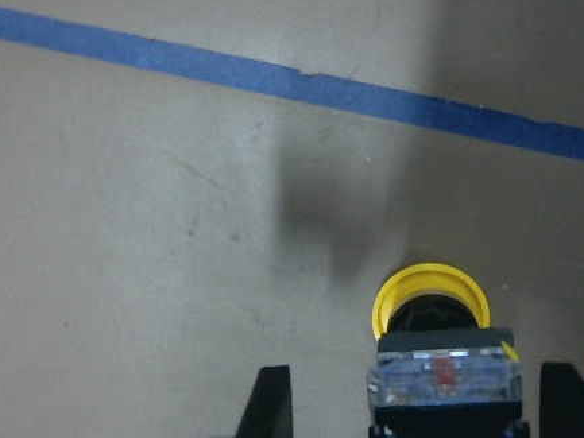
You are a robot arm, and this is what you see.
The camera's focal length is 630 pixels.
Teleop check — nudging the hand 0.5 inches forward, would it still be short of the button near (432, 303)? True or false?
true
